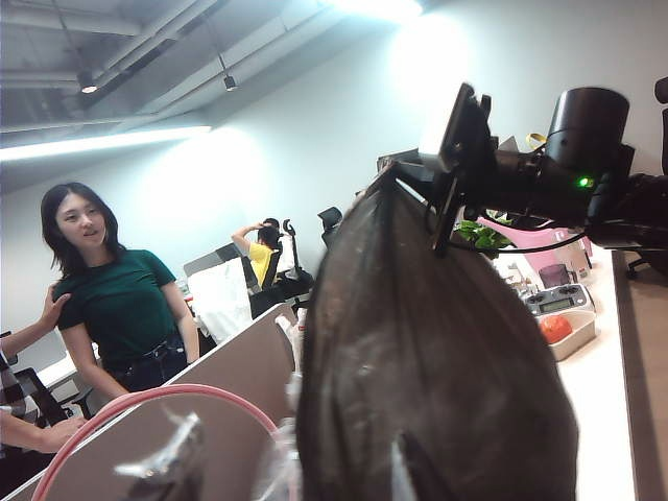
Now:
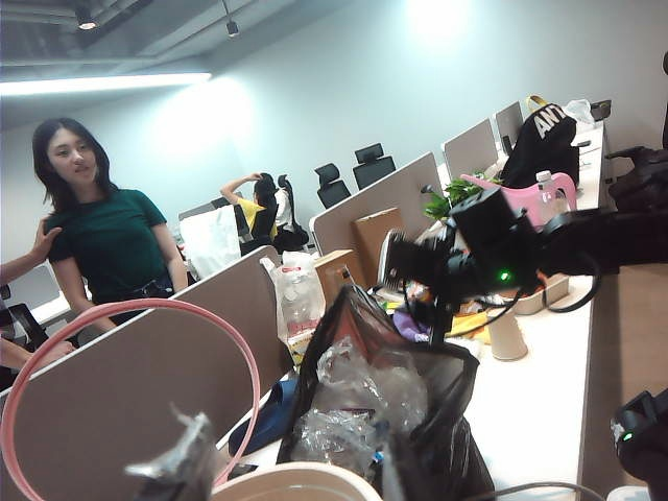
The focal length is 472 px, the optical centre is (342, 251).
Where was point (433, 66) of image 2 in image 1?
[427, 107]
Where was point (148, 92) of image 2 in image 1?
[149, 148]
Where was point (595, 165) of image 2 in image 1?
hidden
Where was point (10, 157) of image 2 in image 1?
[12, 221]
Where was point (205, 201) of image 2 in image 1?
[209, 251]
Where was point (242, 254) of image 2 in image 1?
[253, 308]
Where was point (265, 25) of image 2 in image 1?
[261, 78]
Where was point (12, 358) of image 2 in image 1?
[22, 437]
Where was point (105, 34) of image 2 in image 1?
[106, 95]
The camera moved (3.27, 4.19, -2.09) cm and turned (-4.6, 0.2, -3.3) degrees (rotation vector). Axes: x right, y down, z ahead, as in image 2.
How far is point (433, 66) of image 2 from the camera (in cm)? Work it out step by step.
Match in image 1: (427, 107)
Lens distortion: small
Corrected for the turn = (427, 107) rotated by (4.6, -0.2, 3.3) degrees = (437, 70)
Parallax in x = 437 - 433 = 4 px, too small to triangulate
Estimated depth ≈ 439.9 cm
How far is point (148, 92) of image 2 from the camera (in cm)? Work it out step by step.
Match in image 1: (149, 148)
Lens distortion: small
Corrected for the turn = (149, 148) rotated by (4.6, -0.2, 3.3) degrees = (150, 96)
Parallax in y = 96 - 92 = 4 px, too small to triangulate
Estimated depth ≈ 538.2 cm
